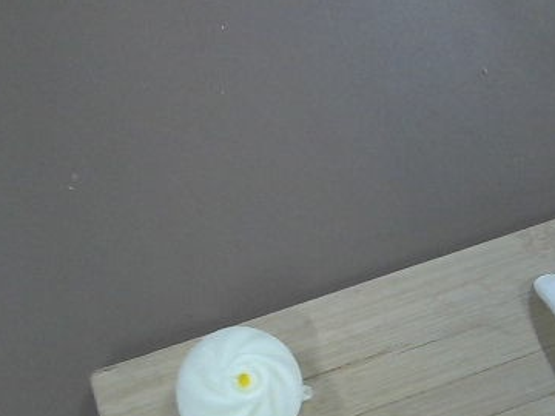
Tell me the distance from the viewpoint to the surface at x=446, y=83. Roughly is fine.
44 cm
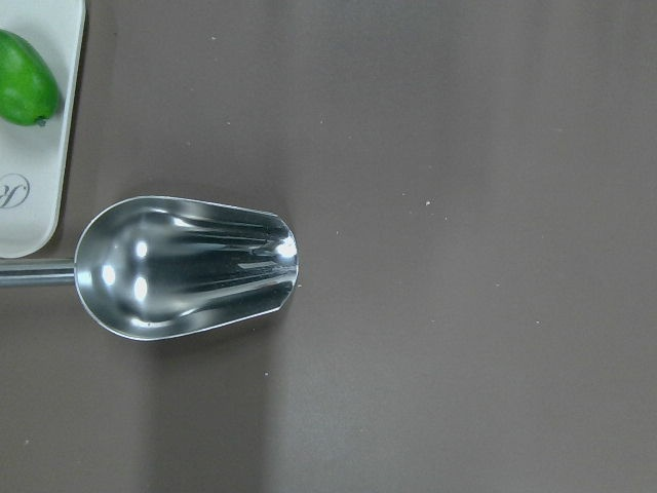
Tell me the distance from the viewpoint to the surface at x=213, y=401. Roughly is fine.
36 cm
